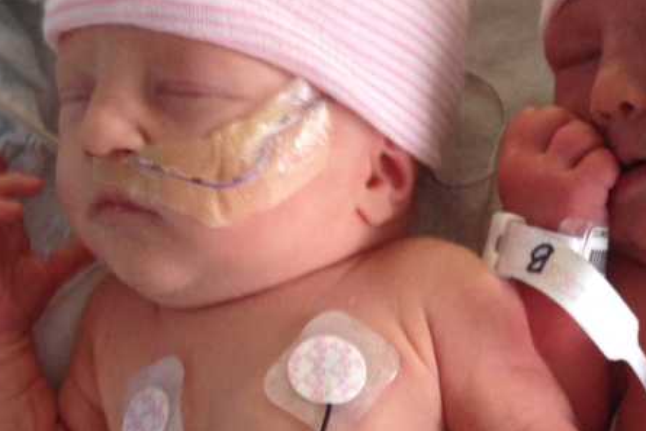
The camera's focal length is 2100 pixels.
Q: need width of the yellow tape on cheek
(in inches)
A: Approximately 0.9 inches
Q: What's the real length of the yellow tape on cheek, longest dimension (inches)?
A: Approximately 2.3 inches
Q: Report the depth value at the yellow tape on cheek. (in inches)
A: Approximately 20.3 inches
